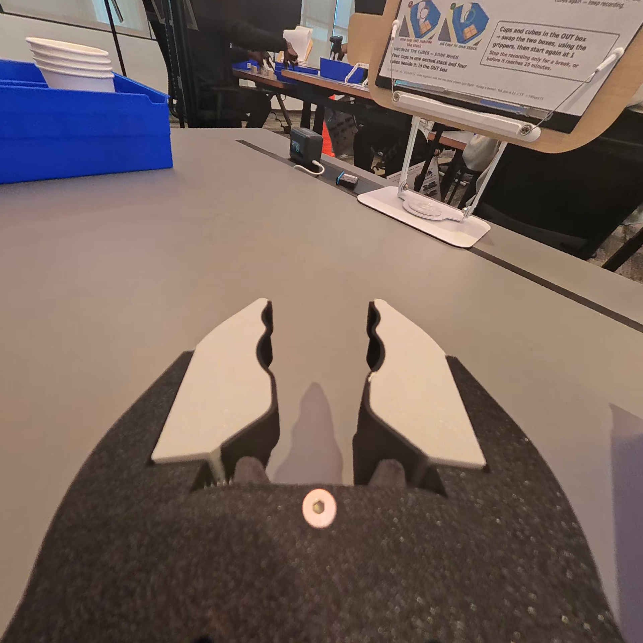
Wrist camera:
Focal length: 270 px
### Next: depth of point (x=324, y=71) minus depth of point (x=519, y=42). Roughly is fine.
173 centimeters

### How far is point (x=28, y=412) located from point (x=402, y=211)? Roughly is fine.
53 centimeters

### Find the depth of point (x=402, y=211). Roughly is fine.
50 centimeters

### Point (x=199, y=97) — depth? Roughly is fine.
200 centimeters

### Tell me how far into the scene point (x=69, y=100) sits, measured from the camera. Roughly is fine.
35 centimeters

